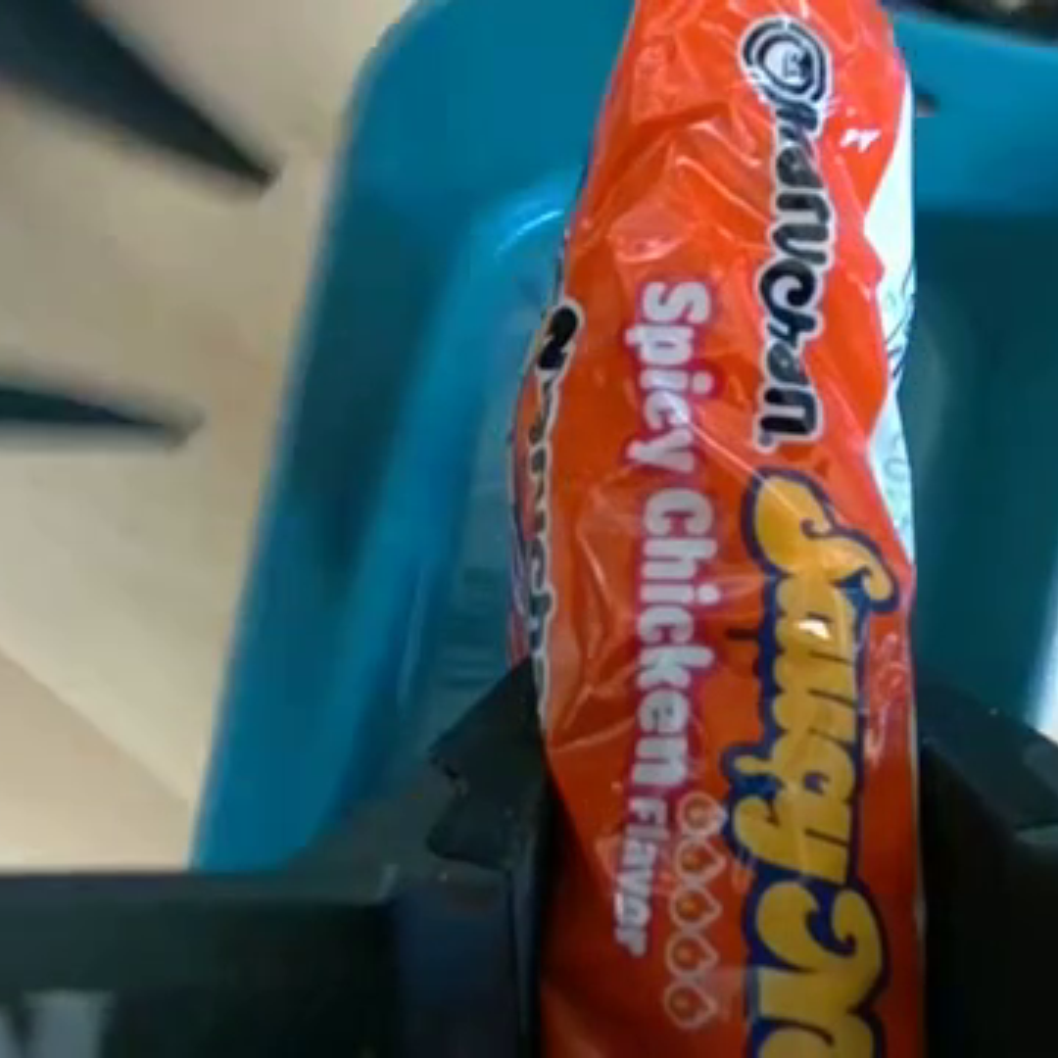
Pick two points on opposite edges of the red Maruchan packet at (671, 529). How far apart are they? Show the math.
Actual span ≈ 3.4 cm
Edge pixels: (519, 531), (907, 526)
Apparent span = √((907 - 519)² + (531 - 526)²) = 388 px
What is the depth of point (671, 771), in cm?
7.2
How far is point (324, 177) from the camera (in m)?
0.226
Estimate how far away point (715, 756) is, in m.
0.072
